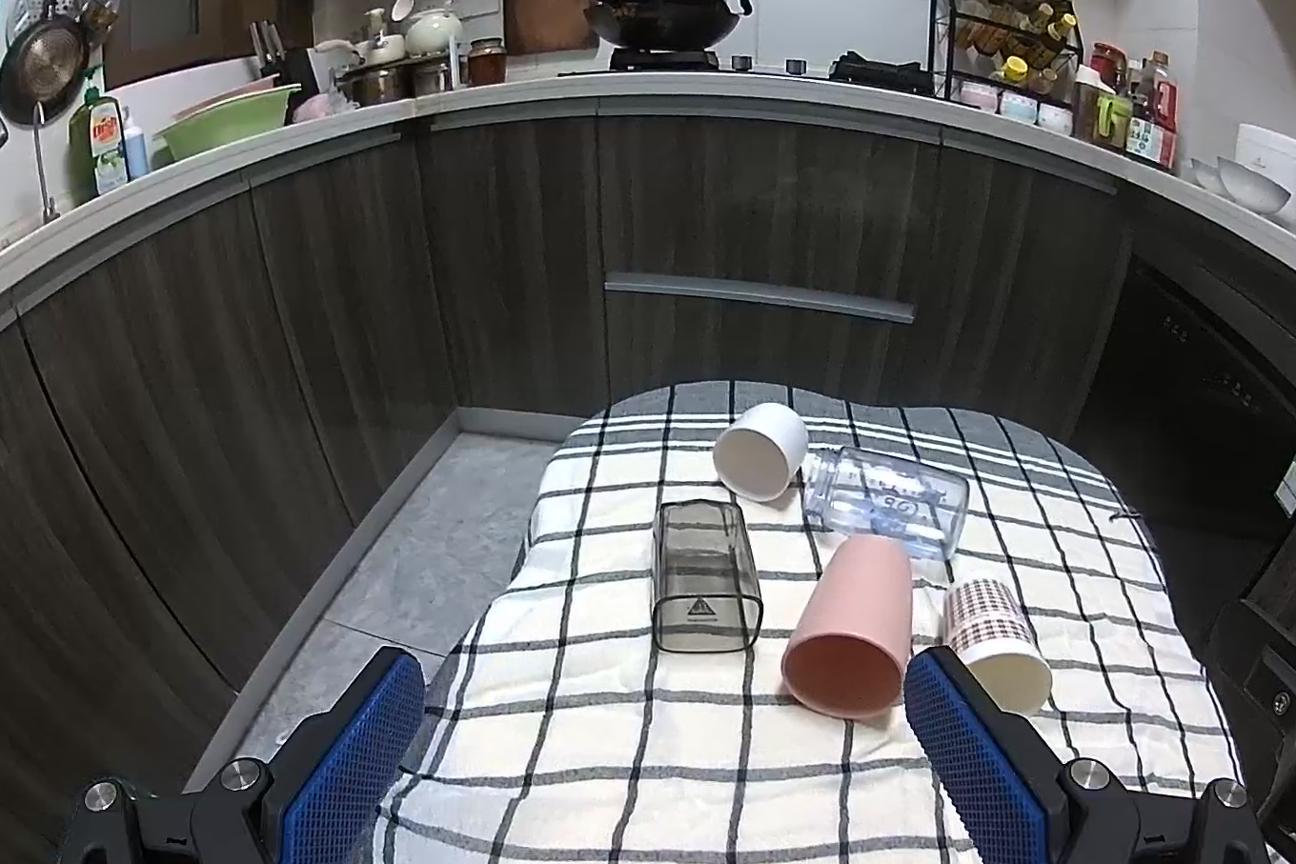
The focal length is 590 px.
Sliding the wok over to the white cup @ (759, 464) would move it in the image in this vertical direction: down.
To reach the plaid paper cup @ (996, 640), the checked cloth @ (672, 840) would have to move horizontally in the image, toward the right.
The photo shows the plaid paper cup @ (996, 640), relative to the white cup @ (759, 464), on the right.
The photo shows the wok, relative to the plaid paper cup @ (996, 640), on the left.
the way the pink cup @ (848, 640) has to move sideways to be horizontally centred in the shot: left.
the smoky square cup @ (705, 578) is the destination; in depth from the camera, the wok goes closer
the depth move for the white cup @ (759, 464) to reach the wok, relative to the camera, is farther
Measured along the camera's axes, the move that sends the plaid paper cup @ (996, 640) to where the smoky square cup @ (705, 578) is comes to 16.1 centimeters to the left, 2.2 centimeters up and 12.5 centimeters forward.
